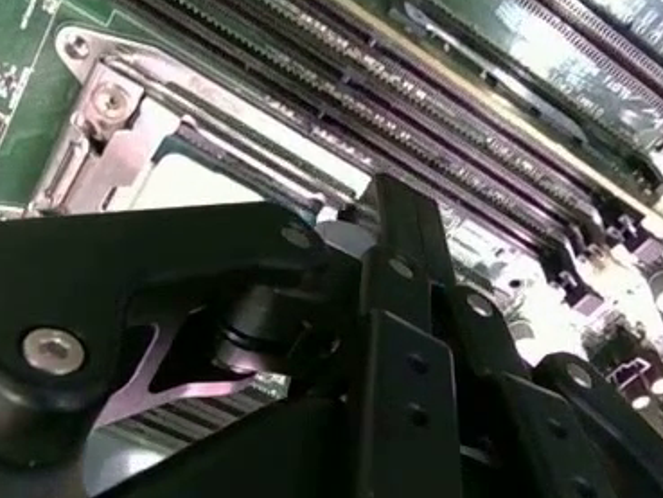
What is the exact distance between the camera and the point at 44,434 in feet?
0.234

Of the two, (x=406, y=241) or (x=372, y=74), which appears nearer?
(x=406, y=241)

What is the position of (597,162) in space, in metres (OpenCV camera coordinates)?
(0.055, -0.018, 0.146)

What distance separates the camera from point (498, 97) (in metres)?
0.136

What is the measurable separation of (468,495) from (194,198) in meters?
0.111

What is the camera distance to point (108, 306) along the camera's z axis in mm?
83

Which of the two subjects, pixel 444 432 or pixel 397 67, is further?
pixel 397 67

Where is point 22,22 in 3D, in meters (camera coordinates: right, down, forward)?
(-0.069, -0.051, 0.160)

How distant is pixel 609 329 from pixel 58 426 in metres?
0.174

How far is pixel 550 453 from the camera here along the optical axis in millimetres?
87

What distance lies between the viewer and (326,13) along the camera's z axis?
0.502ft

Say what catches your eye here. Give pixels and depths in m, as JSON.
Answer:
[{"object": "cpu", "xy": [207, 173], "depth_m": 0.171}]

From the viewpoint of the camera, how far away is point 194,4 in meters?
0.157

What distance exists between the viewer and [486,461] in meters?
0.094

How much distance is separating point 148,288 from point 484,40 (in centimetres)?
10.2

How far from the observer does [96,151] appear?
6.82 inches

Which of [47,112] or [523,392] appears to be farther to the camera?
[47,112]

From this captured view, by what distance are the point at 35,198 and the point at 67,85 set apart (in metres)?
0.031
